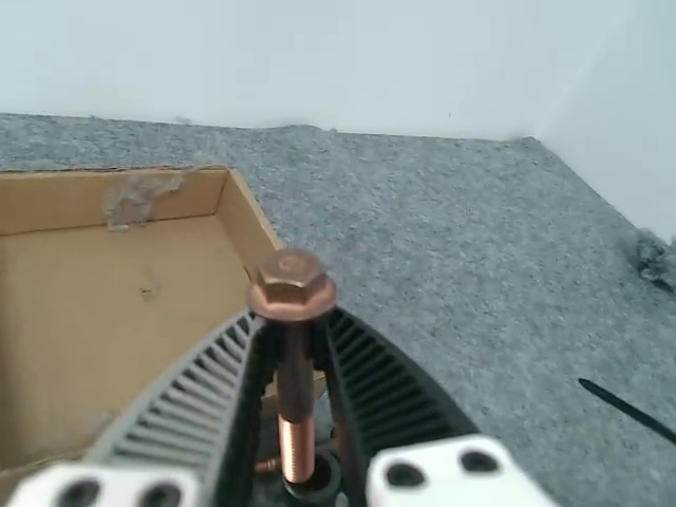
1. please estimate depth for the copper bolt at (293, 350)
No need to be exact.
About 12 cm.
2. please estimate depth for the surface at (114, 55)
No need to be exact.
About 37 cm.
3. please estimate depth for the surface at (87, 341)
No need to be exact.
About 25 cm.
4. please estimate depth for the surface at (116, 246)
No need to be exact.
About 30 cm.
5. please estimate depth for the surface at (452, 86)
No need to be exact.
About 56 cm.
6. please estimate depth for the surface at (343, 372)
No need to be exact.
About 10 cm.
